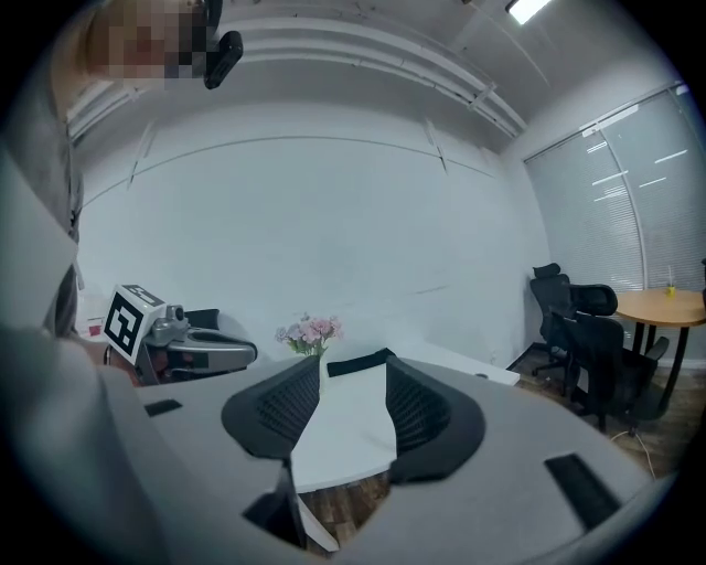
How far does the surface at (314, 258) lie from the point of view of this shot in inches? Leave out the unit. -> 34
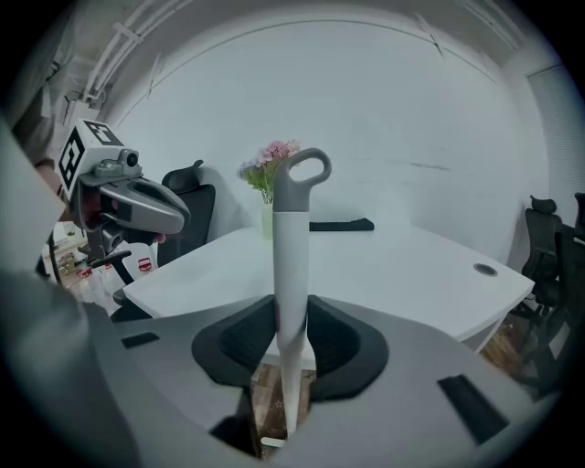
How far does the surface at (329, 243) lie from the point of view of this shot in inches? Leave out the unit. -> 17
